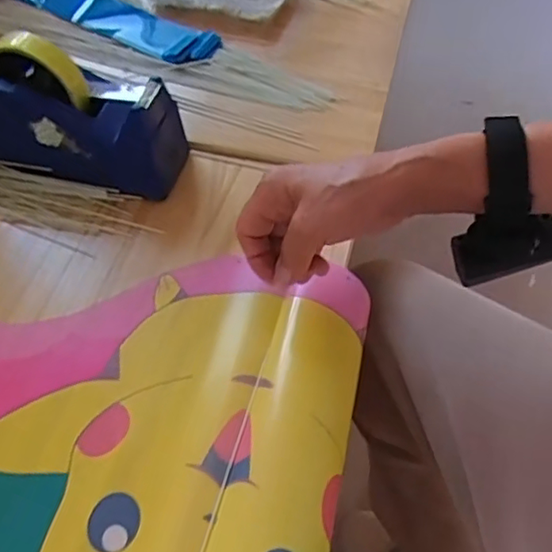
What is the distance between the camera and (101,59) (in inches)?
26.47

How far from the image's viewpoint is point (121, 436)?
1.443 ft

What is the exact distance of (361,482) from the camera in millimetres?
859

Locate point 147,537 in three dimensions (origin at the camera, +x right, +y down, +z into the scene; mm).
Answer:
(-83, 170, 404)

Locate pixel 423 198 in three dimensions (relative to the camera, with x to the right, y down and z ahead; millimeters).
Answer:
(91, -48, 378)

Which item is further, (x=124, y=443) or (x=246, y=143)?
(x=246, y=143)

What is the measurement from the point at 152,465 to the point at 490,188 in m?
0.289

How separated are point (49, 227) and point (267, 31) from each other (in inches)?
13.35

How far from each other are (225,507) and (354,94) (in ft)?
1.373

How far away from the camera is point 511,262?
39.4cm

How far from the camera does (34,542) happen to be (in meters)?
0.407

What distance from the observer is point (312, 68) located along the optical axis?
636 millimetres

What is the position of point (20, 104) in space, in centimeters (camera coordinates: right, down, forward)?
(-21.1, -14.2, 51.1)

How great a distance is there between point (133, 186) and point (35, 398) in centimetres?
19.9

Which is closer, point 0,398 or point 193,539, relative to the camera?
point 193,539

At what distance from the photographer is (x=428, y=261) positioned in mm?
589

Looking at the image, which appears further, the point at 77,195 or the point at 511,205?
the point at 77,195

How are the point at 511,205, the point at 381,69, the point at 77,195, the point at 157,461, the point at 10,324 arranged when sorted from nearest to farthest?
the point at 511,205 → the point at 157,461 → the point at 10,324 → the point at 77,195 → the point at 381,69

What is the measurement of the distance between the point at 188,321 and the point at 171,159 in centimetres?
14.5

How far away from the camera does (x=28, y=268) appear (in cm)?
53.0

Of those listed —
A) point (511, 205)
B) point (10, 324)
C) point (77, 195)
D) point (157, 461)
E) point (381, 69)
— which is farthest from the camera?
point (381, 69)

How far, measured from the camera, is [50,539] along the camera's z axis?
0.404 metres

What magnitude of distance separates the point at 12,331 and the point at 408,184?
328 millimetres
